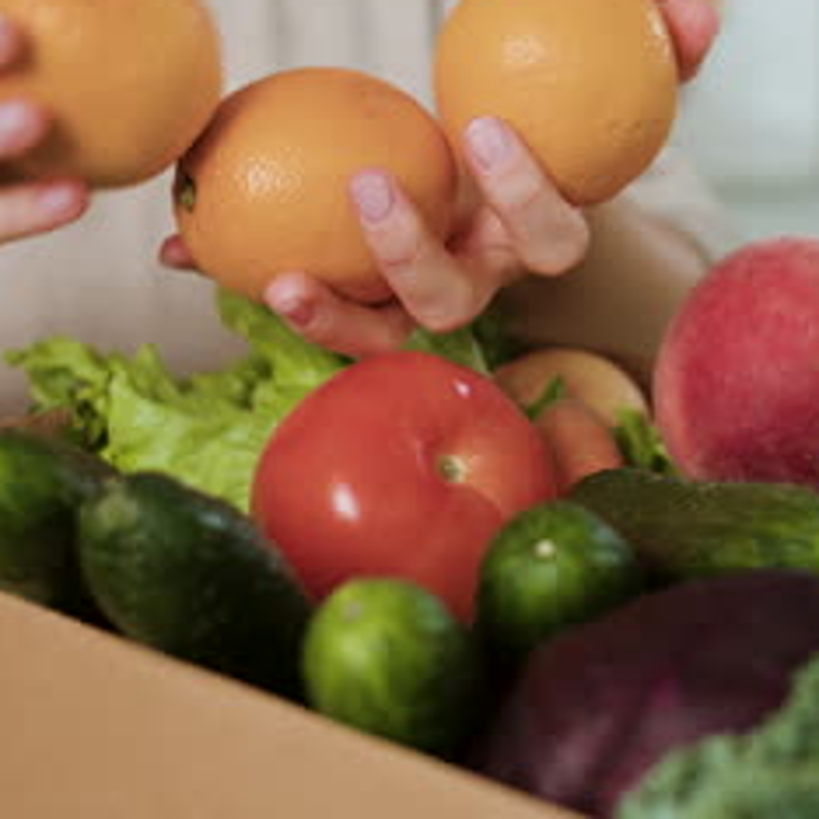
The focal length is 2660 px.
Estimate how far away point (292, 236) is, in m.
0.68
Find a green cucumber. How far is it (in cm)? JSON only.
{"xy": [722, 526], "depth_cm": 61.4}
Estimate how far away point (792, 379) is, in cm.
72.5
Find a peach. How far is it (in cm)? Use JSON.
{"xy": [789, 362], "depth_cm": 72.7}
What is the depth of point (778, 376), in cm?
72.7
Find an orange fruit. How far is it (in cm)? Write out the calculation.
Location: (306, 180)
Edges: (180, 225), (442, 131)
Apparent size = √((442 - 180)² + (225 - 131)²) = 278 px
Actual size ≈ 7.2 cm
Depth = focal length · actual size / apparent size = 2660 · 7.2 / 278 = 68.9 cm
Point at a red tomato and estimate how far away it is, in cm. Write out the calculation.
Location: (400, 477)
Edges: (253, 509), (544, 442)
Apparent size = √((544 - 253)² + (509 - 442)²) = 299 px
Actual size ≈ 7.2 cm
Depth = focal length · actual size / apparent size = 2660 · 7.2 / 299 = 64.1 cm
